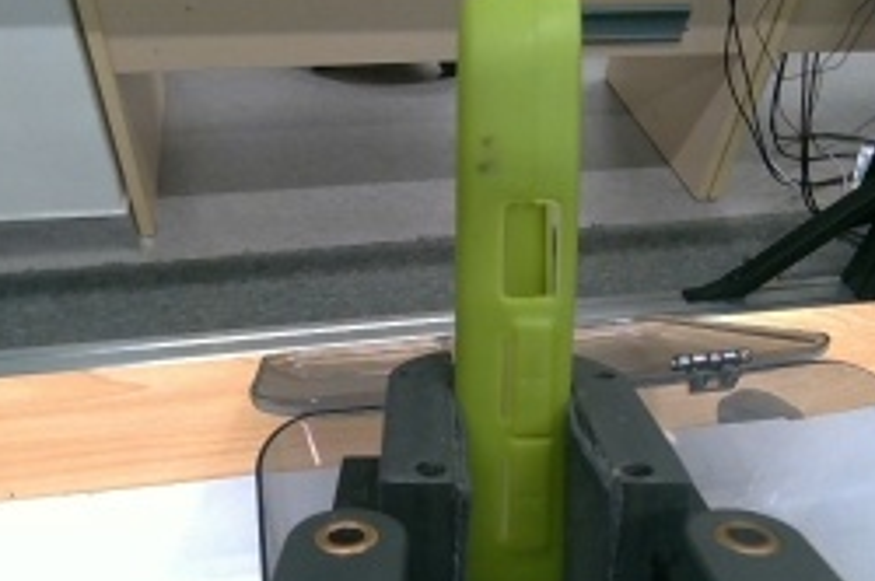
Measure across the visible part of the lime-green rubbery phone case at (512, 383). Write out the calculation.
True size ~ 1.4 cm
Edges: (456, 382), (568, 384)
Size in pixels = sqrt((568 - 456)**2 + (384 - 382)**2) = 112 px
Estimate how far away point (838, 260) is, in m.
1.638
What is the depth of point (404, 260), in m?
1.497
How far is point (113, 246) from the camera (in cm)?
146.9
